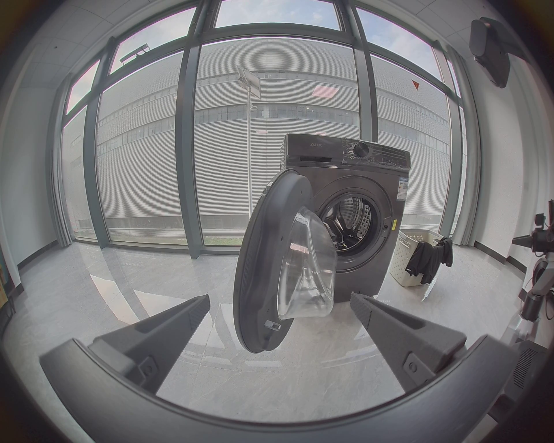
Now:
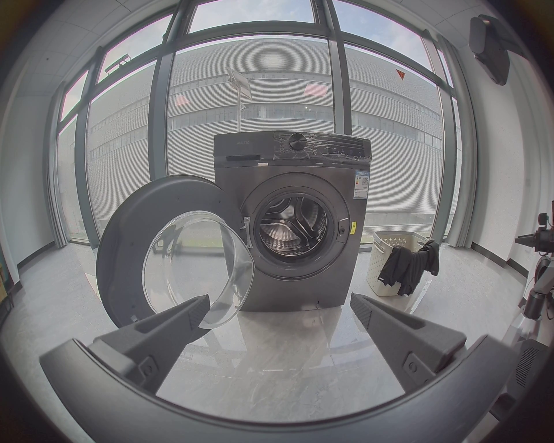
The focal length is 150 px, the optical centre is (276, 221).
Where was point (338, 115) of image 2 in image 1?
[365, 121]
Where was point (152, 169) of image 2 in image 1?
[180, 165]
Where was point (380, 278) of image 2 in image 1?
[407, 269]
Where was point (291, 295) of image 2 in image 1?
[338, 286]
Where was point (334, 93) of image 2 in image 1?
[360, 98]
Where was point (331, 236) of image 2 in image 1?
[376, 232]
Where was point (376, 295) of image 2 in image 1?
[401, 285]
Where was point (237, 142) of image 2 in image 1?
[311, 144]
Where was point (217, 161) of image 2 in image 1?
[291, 160]
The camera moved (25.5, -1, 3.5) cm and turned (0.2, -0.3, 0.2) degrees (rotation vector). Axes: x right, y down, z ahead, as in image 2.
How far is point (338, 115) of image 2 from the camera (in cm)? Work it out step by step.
In image 1: (365, 121)
Lens distortion: too large to triangulate
Depth ~ 93.1 cm
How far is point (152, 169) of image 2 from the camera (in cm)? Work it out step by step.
In image 1: (180, 165)
Lens distortion: too large to triangulate
Depth ~ 93.0 cm
